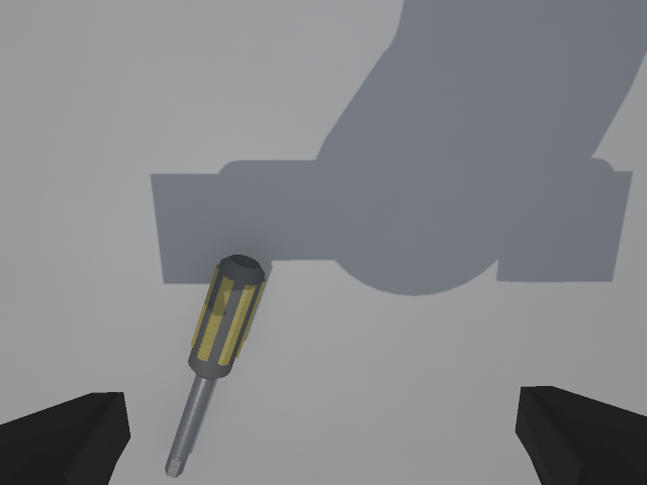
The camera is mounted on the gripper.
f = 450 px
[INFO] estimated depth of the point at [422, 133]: 6.5 in.
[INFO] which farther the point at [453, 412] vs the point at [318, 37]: The point at [453, 412].
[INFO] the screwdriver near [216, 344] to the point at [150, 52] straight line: 4.2 in.
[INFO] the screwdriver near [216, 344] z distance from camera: 6.7 in.
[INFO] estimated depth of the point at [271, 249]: 7.0 in.
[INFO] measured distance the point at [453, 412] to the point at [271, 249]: 4.3 in.
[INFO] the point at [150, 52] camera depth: 6.2 in.
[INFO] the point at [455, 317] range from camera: 7.4 in.
